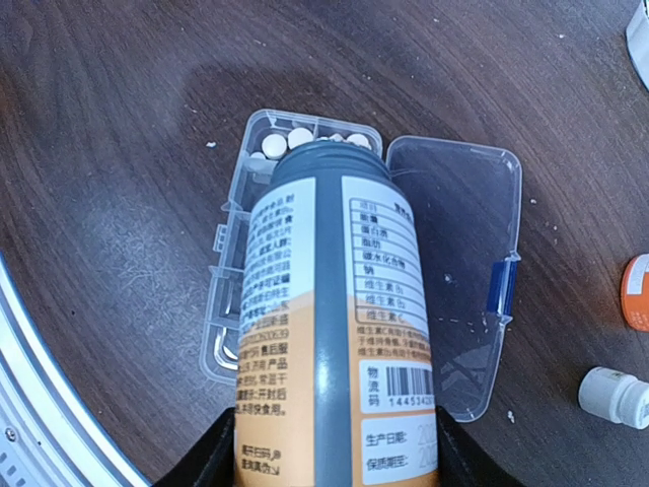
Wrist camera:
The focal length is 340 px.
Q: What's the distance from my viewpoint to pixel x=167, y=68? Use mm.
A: 172 millimetres.
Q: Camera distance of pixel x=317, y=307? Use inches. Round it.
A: 3 inches.
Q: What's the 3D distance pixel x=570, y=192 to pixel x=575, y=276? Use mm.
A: 52 millimetres.
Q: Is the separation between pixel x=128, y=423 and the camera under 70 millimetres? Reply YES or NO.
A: NO.
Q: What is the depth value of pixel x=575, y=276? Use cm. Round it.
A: 17 centimetres.
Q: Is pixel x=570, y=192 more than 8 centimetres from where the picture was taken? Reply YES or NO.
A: YES.
